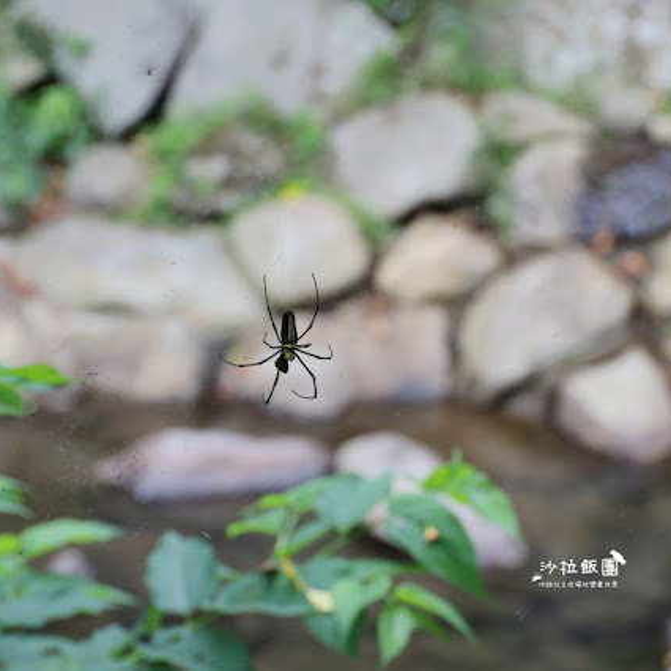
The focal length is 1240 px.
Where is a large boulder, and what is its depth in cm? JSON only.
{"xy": [541, 318], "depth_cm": 370.3}
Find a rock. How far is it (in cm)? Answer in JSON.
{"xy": [137, 273], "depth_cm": 333.2}
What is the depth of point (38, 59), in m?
2.806
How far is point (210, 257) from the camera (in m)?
3.241
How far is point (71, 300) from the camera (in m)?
3.339
